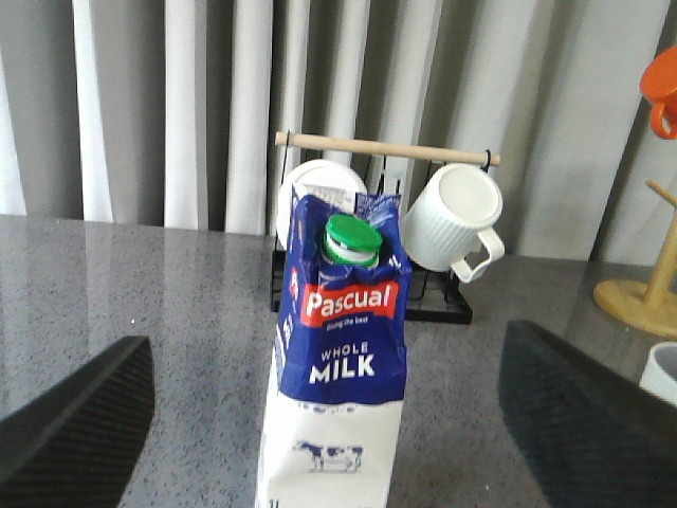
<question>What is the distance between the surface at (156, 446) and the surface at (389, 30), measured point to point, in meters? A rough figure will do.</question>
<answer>0.55 m.</answer>
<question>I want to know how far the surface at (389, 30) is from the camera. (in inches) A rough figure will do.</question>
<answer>27 in.</answer>
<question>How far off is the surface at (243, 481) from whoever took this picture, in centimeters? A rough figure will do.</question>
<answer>35 cm.</answer>
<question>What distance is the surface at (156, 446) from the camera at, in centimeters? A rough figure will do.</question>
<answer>37 cm.</answer>
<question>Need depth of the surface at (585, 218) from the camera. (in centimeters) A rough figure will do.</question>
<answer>78 cm.</answer>
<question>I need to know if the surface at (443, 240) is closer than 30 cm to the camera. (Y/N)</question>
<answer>N.</answer>
